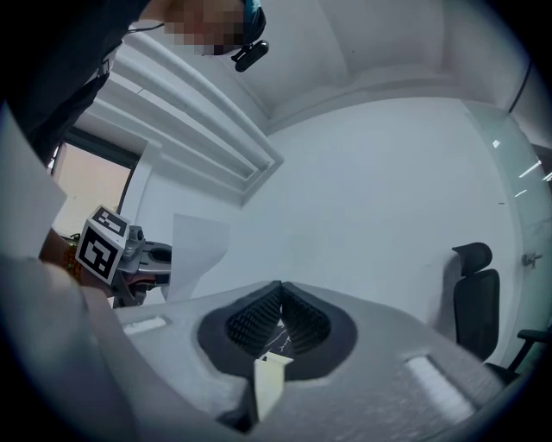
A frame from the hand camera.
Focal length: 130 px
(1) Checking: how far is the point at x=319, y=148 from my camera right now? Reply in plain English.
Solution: In this image, the depth of the point at x=319, y=148 is roughly 1064 mm.
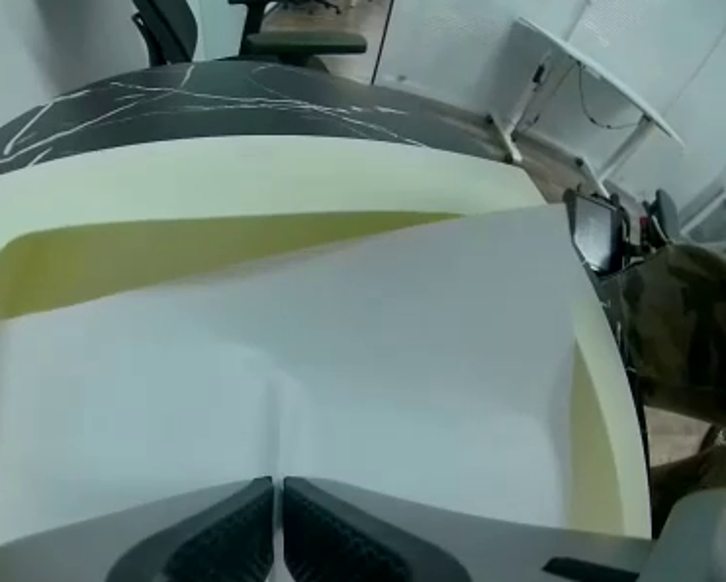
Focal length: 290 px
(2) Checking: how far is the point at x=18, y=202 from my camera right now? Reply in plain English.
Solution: In this image, the depth of the point at x=18, y=202 is roughly 76 mm.
